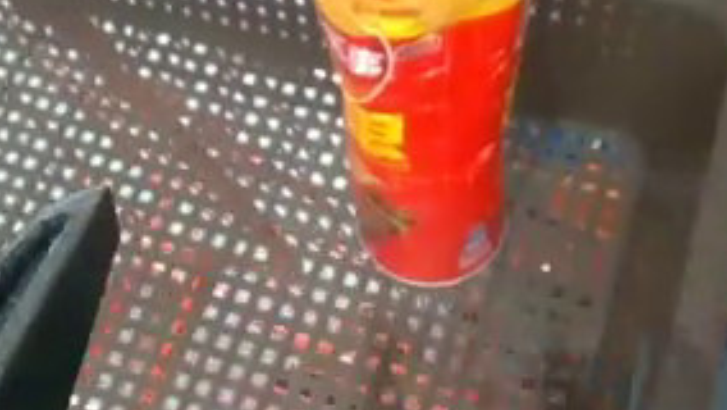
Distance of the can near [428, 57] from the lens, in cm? About 21.8 centimetres
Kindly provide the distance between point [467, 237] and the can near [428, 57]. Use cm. About 12.0 centimetres
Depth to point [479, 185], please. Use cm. About 29.1 centimetres
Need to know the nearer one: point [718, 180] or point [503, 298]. Point [718, 180]
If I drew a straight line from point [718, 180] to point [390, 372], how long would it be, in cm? About 15.1 centimetres
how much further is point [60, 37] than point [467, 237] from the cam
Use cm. About 11.6 centimetres
